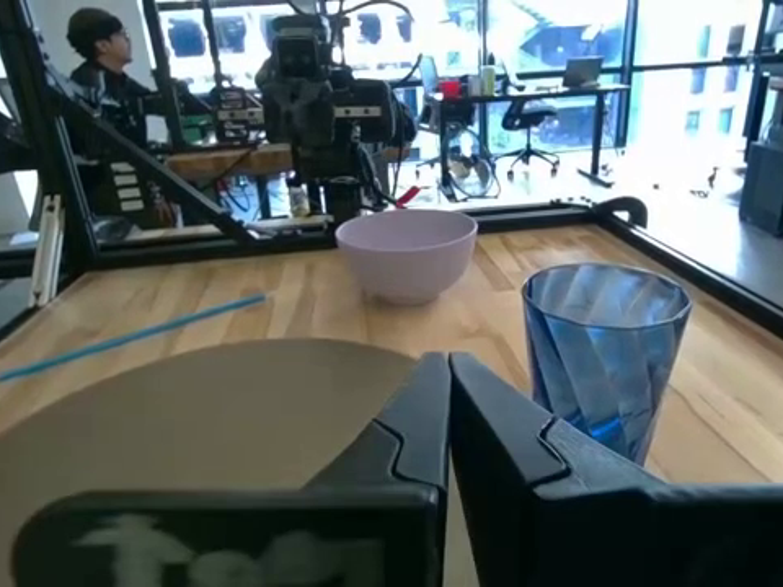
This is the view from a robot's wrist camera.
Straight-line range from the fingertips to the bowl at pixel (400, 276): 402 millimeters.
Lining my fingers up with the cup at pixel (607, 310) takes a sideways move of 108 millimeters right.
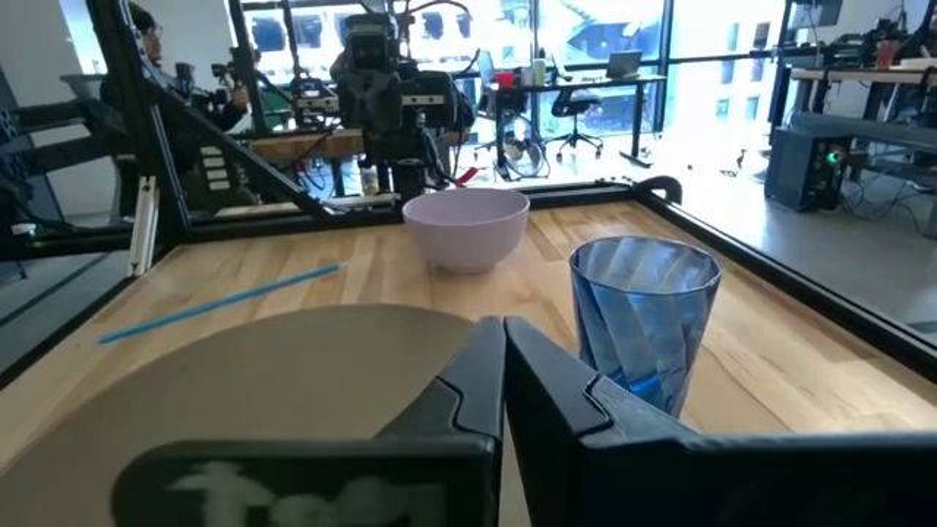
Straight-line range from the fingertips to the bowl at pixel (454, 243): 400 millimeters.
Lining my fingers up with the cup at pixel (646, 278) takes a sideways move of 108 millimeters right.
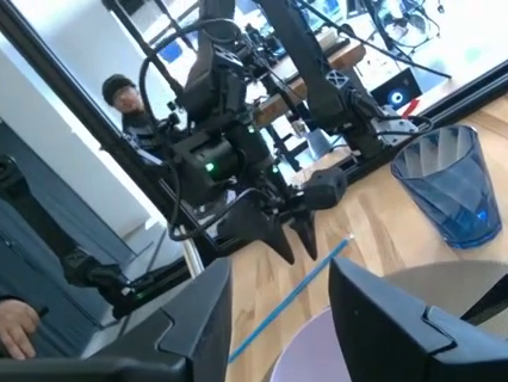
Straight-line range from the fingertips to the blue faceted tumbler: 317 millimeters.
